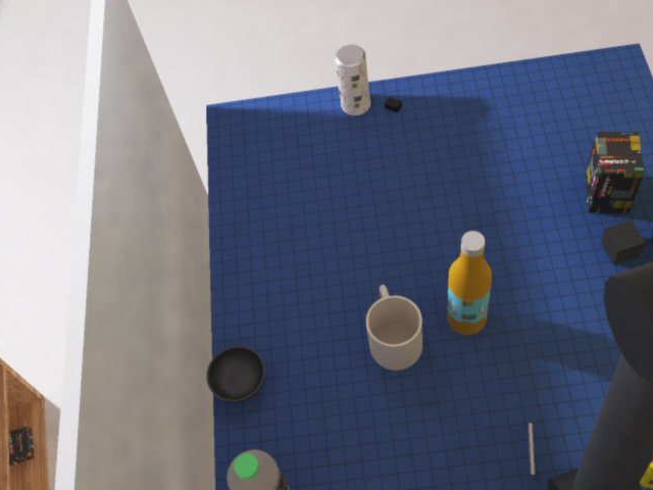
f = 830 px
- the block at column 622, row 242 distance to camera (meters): 1.27
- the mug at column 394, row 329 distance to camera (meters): 1.28
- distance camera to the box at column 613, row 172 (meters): 1.25
